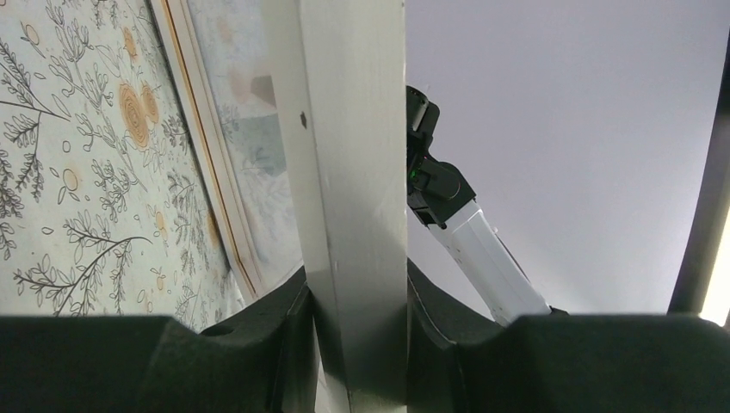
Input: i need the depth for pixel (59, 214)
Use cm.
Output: 13.3 cm.
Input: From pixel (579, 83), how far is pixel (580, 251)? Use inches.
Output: 13.8 in.
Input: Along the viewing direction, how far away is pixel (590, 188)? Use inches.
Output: 28.7 in.
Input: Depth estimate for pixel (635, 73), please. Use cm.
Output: 66.0 cm.
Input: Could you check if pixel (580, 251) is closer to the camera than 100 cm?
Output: Yep.
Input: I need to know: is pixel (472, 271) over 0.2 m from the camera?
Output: Yep.
